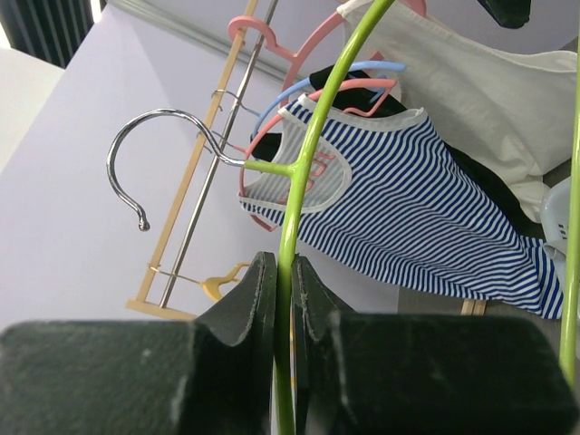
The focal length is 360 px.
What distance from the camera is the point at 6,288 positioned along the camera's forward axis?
0.663 meters

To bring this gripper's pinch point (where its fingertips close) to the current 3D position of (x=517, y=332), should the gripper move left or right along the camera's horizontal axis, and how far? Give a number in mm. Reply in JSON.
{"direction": "right", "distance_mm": 25}

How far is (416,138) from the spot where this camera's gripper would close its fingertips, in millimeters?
380

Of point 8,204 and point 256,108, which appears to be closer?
point 8,204

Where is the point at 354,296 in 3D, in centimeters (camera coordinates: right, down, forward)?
(15.8, 19.2, 88.1)

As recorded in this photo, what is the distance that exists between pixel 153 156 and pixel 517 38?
0.840m

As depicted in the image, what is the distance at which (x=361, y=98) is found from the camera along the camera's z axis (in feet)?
1.454

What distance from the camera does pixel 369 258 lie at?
0.654 meters

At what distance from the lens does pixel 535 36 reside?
738mm

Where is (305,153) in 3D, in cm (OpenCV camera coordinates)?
(0.6, -2.6, 14.4)

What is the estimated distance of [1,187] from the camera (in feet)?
2.311

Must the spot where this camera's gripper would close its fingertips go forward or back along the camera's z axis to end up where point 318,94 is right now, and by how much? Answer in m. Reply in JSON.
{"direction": "forward", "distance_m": 0.285}

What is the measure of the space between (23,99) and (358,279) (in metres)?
1.002

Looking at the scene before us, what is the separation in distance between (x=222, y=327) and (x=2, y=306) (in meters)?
0.788

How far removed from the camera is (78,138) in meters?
0.779

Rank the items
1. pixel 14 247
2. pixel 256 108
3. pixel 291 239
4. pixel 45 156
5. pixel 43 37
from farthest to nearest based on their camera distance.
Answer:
pixel 43 37, pixel 256 108, pixel 45 156, pixel 14 247, pixel 291 239

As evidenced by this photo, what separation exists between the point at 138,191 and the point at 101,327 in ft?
2.715

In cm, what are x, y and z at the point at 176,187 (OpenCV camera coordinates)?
(-26.5, -7.4, 82.3)

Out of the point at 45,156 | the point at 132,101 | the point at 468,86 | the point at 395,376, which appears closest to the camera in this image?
the point at 395,376

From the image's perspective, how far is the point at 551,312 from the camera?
52.5 cm

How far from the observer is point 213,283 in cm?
55.1

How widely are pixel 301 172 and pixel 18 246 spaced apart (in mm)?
768

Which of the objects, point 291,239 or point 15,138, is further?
point 15,138

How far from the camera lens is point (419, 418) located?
0.029 m

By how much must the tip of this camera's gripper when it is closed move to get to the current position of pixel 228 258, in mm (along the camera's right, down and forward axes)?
(-136, 70, 650)

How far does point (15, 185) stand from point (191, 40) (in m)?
0.550

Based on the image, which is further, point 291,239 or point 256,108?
point 256,108
